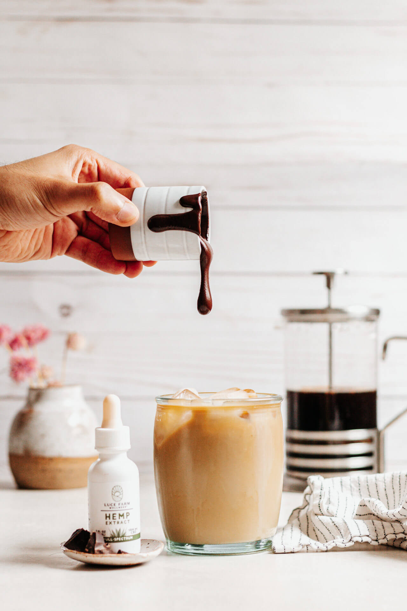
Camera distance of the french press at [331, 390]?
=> 97.4cm
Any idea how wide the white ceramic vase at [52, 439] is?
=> 8.4cm
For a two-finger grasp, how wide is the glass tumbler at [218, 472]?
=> 8.4cm
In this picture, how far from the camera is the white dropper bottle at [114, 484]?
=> 64.5cm
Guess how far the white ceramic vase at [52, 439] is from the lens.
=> 97.4cm
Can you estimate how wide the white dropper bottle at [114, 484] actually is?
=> 3.2cm
